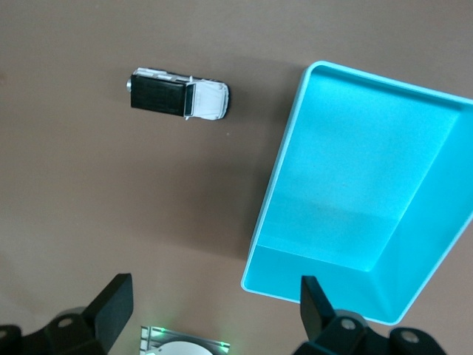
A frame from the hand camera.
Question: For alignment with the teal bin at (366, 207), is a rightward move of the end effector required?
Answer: yes

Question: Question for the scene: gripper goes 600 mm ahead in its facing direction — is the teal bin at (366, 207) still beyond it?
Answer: no

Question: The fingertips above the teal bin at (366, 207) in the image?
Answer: no

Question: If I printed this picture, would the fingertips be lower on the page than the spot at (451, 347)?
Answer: no

